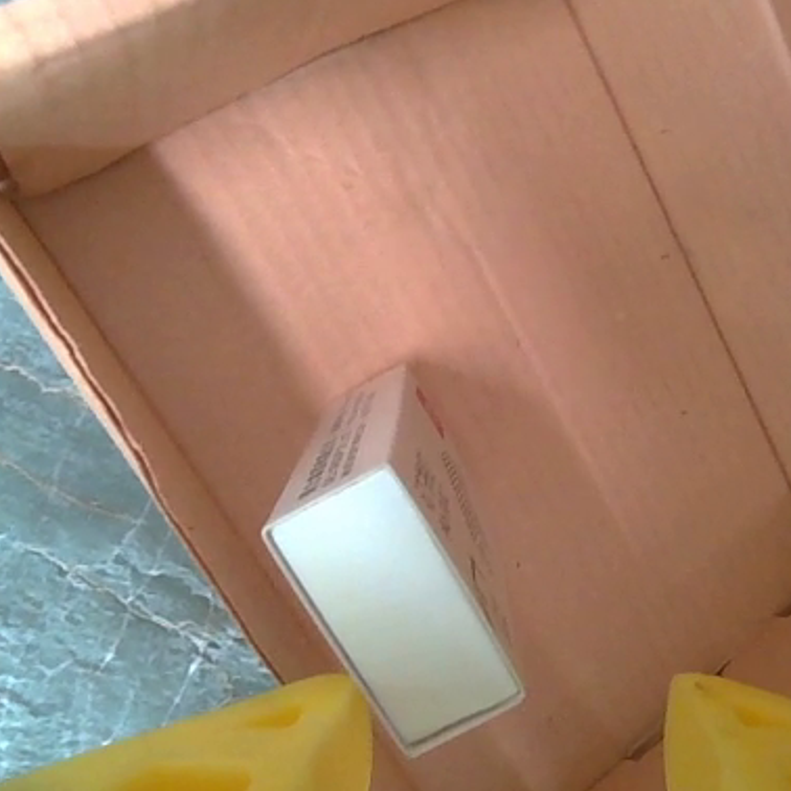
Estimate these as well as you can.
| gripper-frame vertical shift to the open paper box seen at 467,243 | 3.4 cm up |
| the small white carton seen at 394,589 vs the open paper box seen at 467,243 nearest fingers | small white carton |
